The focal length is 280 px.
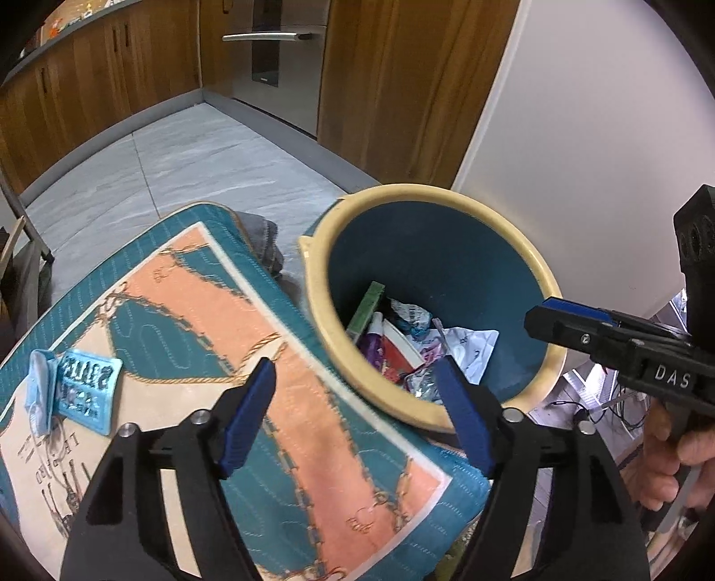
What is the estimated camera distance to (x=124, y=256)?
8.68 inches

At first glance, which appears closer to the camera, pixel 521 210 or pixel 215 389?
pixel 215 389

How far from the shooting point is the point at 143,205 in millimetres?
589

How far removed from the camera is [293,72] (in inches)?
20.92

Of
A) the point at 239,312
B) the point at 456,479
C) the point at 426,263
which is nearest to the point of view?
the point at 456,479

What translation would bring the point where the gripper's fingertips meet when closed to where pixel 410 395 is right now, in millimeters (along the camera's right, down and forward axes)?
(36, 29, 31)

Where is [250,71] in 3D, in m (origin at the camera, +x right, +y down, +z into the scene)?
(-0.349, -0.745, 0.650)

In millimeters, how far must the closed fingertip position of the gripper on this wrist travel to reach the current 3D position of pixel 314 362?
70

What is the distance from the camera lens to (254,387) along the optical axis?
3.57 inches

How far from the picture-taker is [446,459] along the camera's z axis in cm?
16.8

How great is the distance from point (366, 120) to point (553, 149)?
0.40 metres

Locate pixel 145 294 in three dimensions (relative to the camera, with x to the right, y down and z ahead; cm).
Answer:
(-19.6, 0.1, 20.4)

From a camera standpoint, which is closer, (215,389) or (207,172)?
(215,389)

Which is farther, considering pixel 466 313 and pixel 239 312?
pixel 466 313

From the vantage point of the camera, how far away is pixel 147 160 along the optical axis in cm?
72.6

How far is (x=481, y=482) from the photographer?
16.9cm

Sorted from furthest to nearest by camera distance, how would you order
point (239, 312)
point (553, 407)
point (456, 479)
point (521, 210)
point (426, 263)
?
point (553, 407), point (426, 263), point (521, 210), point (239, 312), point (456, 479)

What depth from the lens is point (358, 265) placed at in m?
0.32

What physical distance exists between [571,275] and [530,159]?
0.467 feet

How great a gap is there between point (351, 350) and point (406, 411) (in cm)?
5.3

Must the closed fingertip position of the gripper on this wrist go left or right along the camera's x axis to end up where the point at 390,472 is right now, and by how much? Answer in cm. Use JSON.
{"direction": "right", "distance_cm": 2.4}

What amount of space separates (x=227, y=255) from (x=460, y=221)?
0.847 ft

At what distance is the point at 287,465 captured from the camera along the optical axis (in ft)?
0.50

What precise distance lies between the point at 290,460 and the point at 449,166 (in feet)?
1.54

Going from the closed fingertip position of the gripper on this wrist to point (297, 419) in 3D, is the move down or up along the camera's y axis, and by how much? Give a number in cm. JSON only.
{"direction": "down", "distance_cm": 5.1}

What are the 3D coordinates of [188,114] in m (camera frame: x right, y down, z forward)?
(-0.834, -0.904, 0.978)

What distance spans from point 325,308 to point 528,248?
0.778 ft
